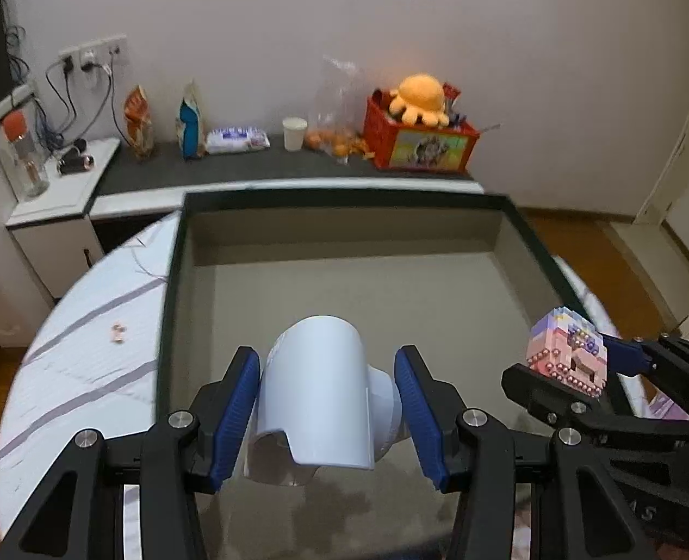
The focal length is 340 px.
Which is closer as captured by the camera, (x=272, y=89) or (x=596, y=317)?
(x=596, y=317)

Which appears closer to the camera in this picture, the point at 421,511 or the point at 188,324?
the point at 421,511

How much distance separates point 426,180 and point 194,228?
87.3 centimetres

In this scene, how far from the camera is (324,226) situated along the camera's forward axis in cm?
25.7

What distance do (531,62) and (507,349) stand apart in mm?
1307

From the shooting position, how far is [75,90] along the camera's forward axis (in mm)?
656

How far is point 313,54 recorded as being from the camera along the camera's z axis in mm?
836

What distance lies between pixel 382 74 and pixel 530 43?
0.643m

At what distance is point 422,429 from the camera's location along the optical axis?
0.083m

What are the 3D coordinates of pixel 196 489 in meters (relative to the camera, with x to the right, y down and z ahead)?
(-0.033, 0.048, 0.060)

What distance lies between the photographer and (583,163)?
57.42 inches

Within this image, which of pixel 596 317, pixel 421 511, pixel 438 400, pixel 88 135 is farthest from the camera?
pixel 88 135

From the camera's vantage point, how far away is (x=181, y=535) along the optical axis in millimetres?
41

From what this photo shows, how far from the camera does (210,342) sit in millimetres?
204

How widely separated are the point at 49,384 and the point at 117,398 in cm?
6.0

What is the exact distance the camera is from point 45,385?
15.3 cm

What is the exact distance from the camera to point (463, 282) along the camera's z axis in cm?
27.7

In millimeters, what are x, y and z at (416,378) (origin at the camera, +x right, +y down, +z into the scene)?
(22, 30, 97)

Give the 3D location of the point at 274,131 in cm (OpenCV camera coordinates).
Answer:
(-22.5, -48.6, 101.0)

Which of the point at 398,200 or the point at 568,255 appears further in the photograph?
the point at 568,255

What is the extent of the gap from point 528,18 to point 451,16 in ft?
1.150

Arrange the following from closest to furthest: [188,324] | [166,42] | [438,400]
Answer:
[438,400], [188,324], [166,42]

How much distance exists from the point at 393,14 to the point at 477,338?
1001mm
